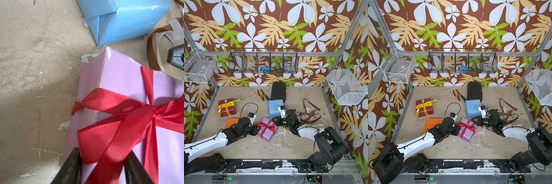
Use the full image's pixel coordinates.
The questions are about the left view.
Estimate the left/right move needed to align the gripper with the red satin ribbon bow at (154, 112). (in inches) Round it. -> 2 inches right
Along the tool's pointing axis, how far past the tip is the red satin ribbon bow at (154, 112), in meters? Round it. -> 0.02 meters
